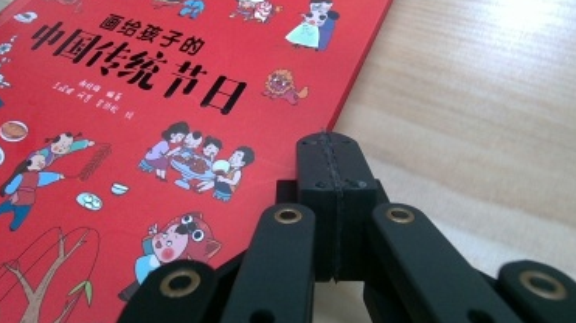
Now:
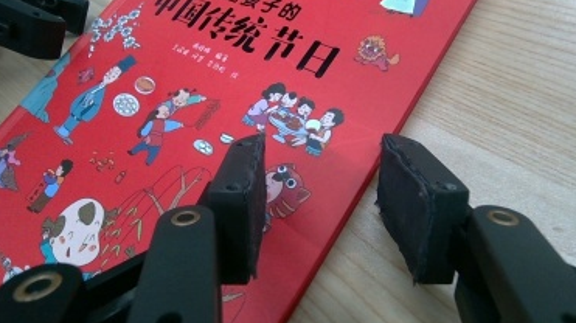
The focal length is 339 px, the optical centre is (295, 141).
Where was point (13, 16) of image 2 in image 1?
out of view
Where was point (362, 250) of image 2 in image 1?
hidden
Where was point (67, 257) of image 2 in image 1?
out of view
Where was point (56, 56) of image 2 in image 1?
out of view
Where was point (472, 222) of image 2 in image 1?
on the gripper
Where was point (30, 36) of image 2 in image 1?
out of view
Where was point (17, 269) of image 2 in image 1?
out of view
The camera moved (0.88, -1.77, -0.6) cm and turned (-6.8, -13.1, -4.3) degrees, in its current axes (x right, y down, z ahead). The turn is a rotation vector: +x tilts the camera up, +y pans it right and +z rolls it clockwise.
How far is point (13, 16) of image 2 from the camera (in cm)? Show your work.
Match in image 1: out of view, so can't triangulate
Estimated depth ~ 15.5 cm
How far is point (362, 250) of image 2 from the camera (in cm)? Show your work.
Match in image 1: hidden, so can't triangulate
Estimated depth ~ 11.0 cm
